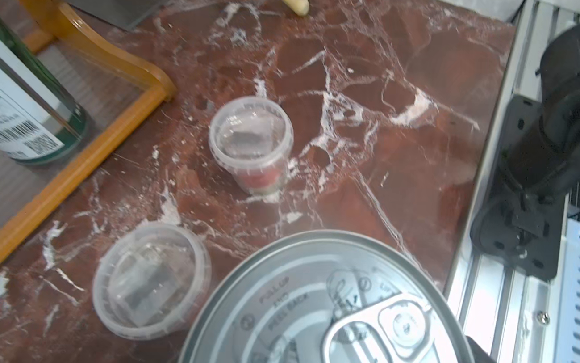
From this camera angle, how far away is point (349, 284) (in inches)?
3.31

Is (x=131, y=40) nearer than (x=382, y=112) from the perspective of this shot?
No

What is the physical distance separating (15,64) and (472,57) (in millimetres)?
473

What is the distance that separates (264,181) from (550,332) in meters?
0.27

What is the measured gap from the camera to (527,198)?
0.26m

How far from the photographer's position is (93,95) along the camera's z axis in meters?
0.38

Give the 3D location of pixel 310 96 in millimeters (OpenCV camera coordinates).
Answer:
(27, -95, 360)

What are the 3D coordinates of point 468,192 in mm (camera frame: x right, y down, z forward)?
(184, 11, 287)

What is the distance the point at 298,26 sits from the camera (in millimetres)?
421

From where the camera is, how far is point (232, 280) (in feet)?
0.29

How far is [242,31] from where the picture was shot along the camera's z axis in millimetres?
420

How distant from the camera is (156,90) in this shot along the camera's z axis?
1.119 ft

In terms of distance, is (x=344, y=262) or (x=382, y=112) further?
(x=382, y=112)

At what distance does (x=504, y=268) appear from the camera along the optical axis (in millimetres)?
250

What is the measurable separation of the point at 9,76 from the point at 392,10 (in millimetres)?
431

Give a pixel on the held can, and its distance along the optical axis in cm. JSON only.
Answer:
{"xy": [297, 314], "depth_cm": 8.2}

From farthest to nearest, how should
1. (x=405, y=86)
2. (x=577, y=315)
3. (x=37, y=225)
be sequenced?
1. (x=405, y=86)
2. (x=37, y=225)
3. (x=577, y=315)

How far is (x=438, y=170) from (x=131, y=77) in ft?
1.16
